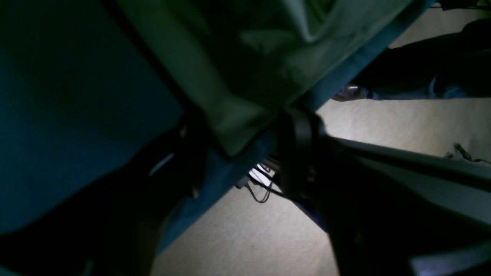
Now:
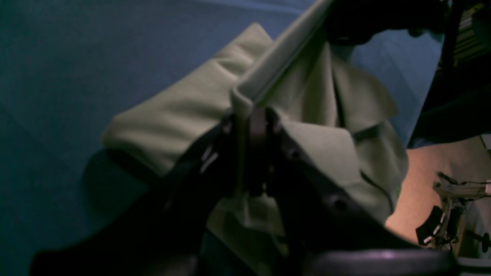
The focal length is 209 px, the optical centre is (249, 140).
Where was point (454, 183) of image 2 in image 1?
[467, 158]
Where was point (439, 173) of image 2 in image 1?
[456, 145]
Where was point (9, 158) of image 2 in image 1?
out of view
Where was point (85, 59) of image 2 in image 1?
out of view
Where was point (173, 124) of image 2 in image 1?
out of view
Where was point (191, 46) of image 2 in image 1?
out of view
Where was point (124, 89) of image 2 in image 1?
out of view
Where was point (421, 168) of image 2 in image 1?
[440, 134]
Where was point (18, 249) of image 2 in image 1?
out of view
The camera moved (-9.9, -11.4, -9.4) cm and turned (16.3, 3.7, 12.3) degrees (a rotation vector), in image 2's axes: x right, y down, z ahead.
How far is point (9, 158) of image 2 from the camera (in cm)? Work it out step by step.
Match in image 1: out of view, so can't triangulate
Depth ≈ 12.5 cm
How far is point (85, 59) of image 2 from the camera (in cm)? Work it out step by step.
Match in image 1: out of view, so can't triangulate
Depth ≈ 14.9 cm
